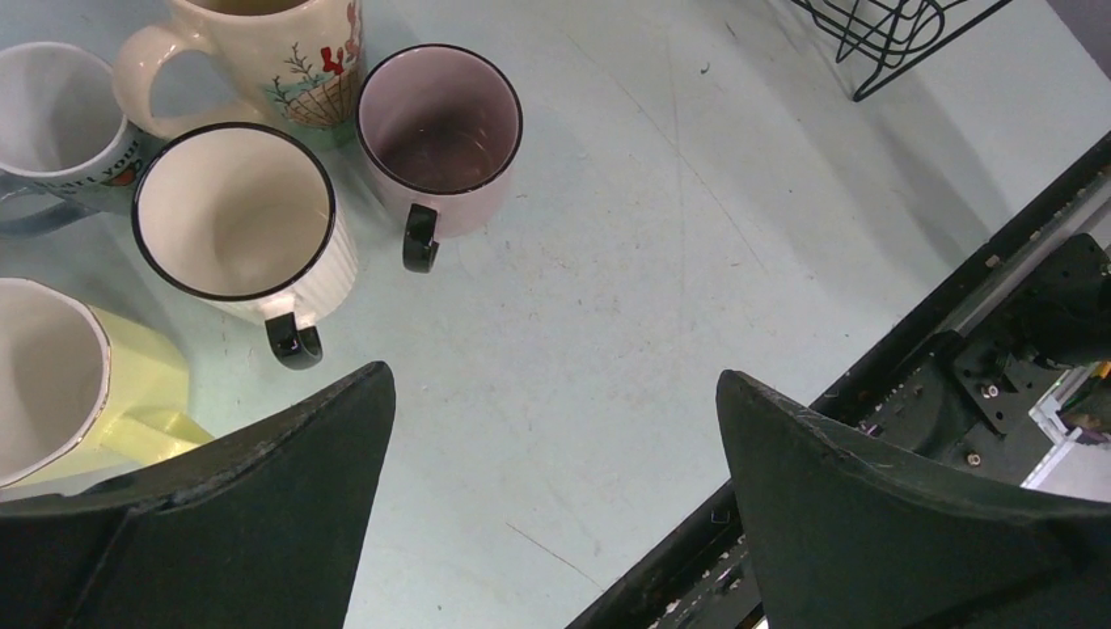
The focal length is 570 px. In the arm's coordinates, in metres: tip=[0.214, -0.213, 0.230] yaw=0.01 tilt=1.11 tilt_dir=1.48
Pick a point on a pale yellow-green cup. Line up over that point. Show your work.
Pale yellow-green cup: pixel (98, 412)
Where the gripper would land: (488, 419)
Offset right in the image: about -0.162 m
Offset up in the image: about -0.003 m
Image right, in the arm's axes = (cos(yaw), sin(yaw)) = (cos(0.01), sin(0.01)) = (1.000, 0.010)
Image up, in the arm's axes = (-sin(yaw), cos(yaw)) = (-0.010, 1.000)
Move = offset right * image right + offset up * image up = -0.162 * (1.000, 0.010) + (-0.003) * (-0.010, 1.000) = (-0.162, -0.005) m
Target = tip + move = (0.214, -0.213) + (-0.162, -0.005) = (0.052, -0.218) m
Distance to move = sqrt((-0.162)^2 + (-0.005)^2) = 0.162 m
Already lined up (within 0.02 m)? 0.162 >= 0.02, so no
